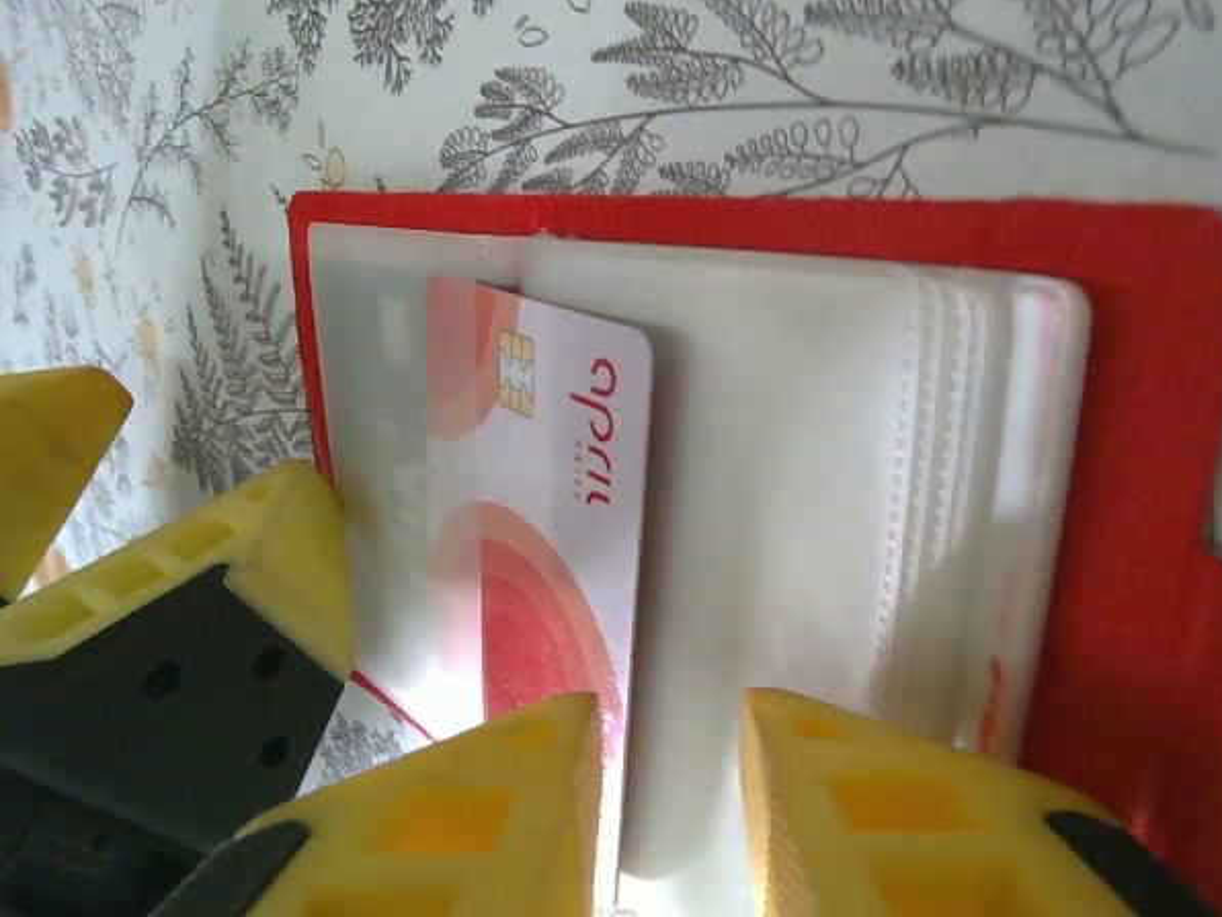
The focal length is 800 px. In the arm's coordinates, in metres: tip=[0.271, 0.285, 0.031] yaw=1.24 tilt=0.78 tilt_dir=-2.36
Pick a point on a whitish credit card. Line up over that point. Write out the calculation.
Whitish credit card: at (538, 548)
Spot straight below the gripper: (736, 692)
Offset right in the image ≈ -0.033 m
Offset up in the image ≈ 0.014 m
Image right, in the arm's axes = (cos(yaw), sin(yaw)) = (cos(1.24), sin(1.24)) = (0.325, 0.946)
Image up, in the arm's axes = (-sin(yaw), cos(yaw)) = (-0.946, 0.325)
Move = offset right × image right + offset up × image up = -0.033 × (0.325, 0.946) + 0.014 × (-0.946, 0.325) = (-0.024, -0.027) m
Goal = tip + move = (0.271, 0.285) + (-0.024, -0.027) = (0.247, 0.258) m
Distance to move = √((-0.024)² + (-0.027)²) = 0.036 m
Lined up before moving (within 0.02 m)? 0.036 ≥ 0.02, so no
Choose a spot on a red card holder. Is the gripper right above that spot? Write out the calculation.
Red card holder: at (1159, 548)
Spot straight below the gripper: (736, 692)
Offset right in the image ≈ 0.045 m
Offset up in the image ≈ 0.025 m
Image right, in the arm's axes = (cos(yaw), sin(yaw)) = (cos(1.24), sin(1.24)) = (0.325, 0.946)
Image up, in the arm's axes = (-sin(yaw), cos(yaw)) = (-0.946, 0.325)
Move = offset right × image right + offset up × image up = 0.045 × (0.325, 0.946) + 0.025 × (-0.946, 0.325) = (-0.009, 0.051) m
Goal = tip + move = (0.271, 0.285) + (-0.009, 0.051) = (0.262, 0.336) m
Distance to move = √((-0.009)² + 0.051²) = 0.052 m
Lined up (within 0.02 m)? 0.052 ≥ 0.02, so no
